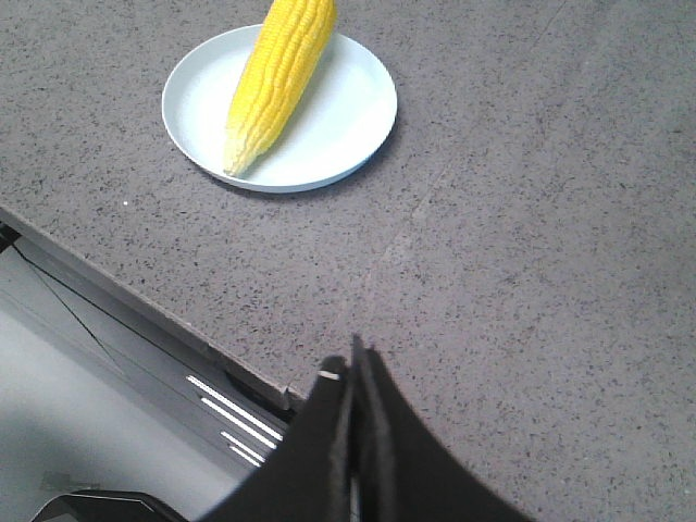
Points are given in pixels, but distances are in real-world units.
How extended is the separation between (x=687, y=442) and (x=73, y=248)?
1.322ft

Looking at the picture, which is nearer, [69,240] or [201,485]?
[69,240]

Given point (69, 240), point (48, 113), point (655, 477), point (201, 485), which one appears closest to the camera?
point (655, 477)

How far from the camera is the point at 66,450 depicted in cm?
111.1

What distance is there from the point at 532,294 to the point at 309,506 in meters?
0.326

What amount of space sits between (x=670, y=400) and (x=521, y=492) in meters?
0.113

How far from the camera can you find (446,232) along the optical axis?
0.387m

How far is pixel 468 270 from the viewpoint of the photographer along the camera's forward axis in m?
0.370

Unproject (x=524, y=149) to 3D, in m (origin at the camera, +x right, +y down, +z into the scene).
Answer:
(0.145, -0.080, 0.435)

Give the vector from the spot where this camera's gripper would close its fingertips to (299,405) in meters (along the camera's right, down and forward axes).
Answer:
(-0.030, 0.063, 0.208)

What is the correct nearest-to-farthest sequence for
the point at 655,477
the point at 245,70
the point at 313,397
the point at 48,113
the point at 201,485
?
the point at 313,397, the point at 655,477, the point at 245,70, the point at 48,113, the point at 201,485

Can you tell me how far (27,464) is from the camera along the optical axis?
3.594ft

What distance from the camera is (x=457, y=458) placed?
30.4cm

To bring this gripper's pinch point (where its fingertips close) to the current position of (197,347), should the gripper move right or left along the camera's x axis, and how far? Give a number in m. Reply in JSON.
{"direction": "left", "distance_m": 0.100}

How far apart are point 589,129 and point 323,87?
0.741ft

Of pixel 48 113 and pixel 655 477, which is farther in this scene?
pixel 48 113

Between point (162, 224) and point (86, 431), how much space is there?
3.107ft

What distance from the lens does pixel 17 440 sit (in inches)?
44.06

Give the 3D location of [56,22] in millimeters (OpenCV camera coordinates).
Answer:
(-263, -206, 492)

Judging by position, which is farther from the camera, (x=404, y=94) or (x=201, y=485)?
(x=201, y=485)

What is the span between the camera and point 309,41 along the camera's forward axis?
41.7 centimetres

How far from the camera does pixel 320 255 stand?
0.371 m

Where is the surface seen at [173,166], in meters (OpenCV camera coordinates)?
(-0.130, -0.062, 0.408)

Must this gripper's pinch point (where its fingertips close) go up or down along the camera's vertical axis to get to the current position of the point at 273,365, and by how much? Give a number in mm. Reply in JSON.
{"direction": "down", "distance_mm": 40}

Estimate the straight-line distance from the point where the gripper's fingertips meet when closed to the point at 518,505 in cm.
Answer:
22.5

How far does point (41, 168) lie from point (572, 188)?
40.0 cm

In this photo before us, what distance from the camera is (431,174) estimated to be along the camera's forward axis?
415 millimetres
